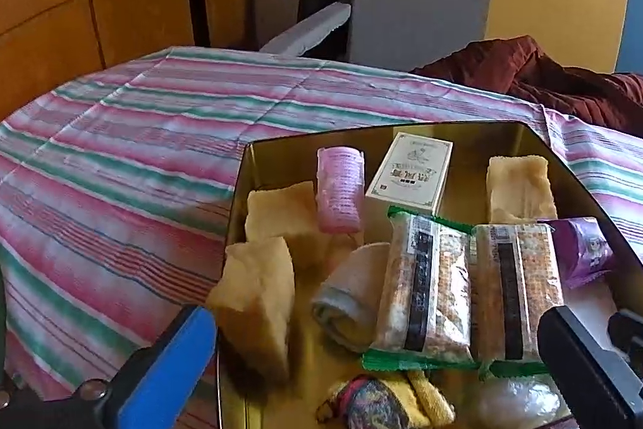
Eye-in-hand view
Q1. Which is the far one, the striped tablecloth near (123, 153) or the white carton?
a: the white carton b: the striped tablecloth
A1. b

Q2. Which is the far one, the rolled cloth or the pink roll?
a: the pink roll b: the rolled cloth
A2. a

Q3. Which is the far one, the maroon garment or the gold tray?
a: the maroon garment b: the gold tray
A3. a

Q4. Looking at the pink roll, how wide is it?
a: 0.055 m b: 0.088 m c: 0.035 m
A4. c

Q5. What would a ruler say the pink roll is, lengthwise?
a: 0.047 m b: 0.034 m c: 0.066 m d: 0.024 m
A5. c

